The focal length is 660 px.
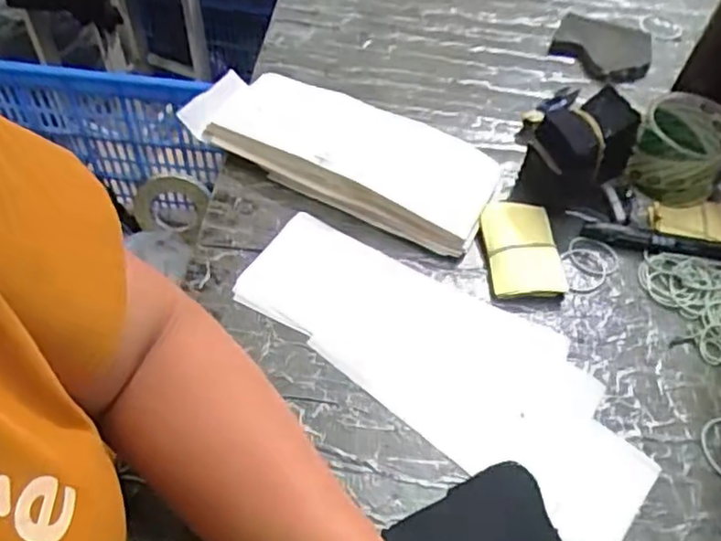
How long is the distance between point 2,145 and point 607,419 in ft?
1.404

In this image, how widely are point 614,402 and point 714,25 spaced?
0.365 m

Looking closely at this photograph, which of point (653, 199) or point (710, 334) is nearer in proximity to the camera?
point (710, 334)

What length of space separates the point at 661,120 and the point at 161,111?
2.249 ft

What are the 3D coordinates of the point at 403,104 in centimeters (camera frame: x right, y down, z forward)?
(4.3, -16.9, 67.6)

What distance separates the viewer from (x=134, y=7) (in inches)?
61.69

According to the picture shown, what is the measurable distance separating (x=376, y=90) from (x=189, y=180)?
0.483 meters

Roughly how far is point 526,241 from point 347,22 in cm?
35.9

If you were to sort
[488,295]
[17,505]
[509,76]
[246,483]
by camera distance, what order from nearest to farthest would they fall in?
[17,505] < [246,483] < [488,295] < [509,76]

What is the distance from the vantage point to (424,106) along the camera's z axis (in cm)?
68.1

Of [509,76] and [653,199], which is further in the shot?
[509,76]

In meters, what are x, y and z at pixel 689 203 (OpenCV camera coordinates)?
(0.298, -0.061, 0.600)

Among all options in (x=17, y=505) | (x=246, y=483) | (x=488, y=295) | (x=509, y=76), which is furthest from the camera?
(x=509, y=76)

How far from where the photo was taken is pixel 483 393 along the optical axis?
0.496 m

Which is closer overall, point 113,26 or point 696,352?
point 696,352

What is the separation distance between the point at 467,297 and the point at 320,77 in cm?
29.7

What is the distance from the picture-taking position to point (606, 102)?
1.873ft

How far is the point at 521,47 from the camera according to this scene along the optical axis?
0.765 metres

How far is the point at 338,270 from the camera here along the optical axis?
22.06 inches

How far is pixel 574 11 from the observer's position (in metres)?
0.816

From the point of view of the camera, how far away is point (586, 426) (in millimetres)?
487

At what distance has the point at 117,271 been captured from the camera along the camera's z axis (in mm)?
333

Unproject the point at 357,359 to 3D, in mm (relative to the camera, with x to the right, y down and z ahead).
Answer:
(-2, 68, 506)
